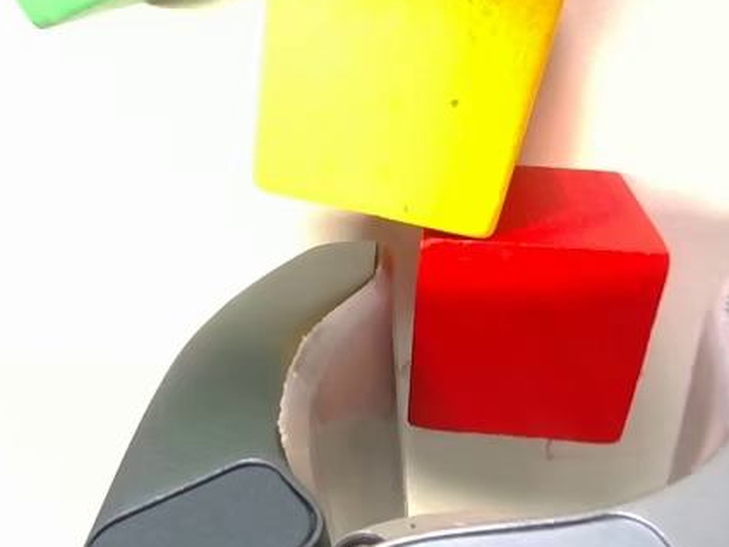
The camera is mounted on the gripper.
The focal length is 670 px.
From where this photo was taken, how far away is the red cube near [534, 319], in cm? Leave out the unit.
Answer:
10.7
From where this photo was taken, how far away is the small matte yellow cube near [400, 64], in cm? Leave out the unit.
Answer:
9.6
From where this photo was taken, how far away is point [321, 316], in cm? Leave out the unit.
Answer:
9.4
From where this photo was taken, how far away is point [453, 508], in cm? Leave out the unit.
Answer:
18.6
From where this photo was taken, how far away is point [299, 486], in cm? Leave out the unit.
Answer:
7.1
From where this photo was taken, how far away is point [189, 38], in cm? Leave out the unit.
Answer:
13.7
